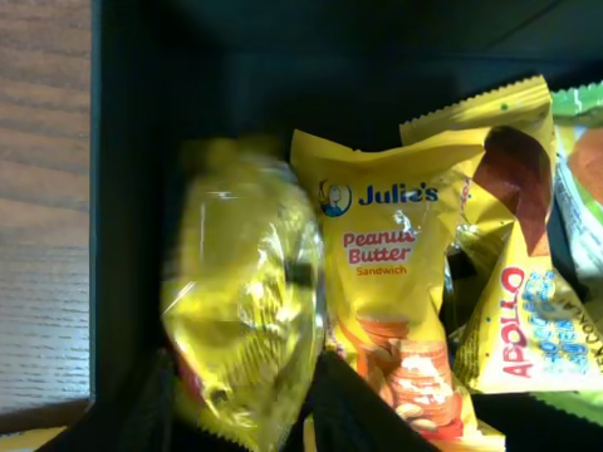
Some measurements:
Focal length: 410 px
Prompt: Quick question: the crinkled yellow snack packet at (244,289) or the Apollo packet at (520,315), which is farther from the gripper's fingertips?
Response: The Apollo packet.

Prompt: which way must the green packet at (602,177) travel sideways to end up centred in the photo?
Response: Left.

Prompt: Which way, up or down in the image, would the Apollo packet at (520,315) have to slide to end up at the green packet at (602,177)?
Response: Up.

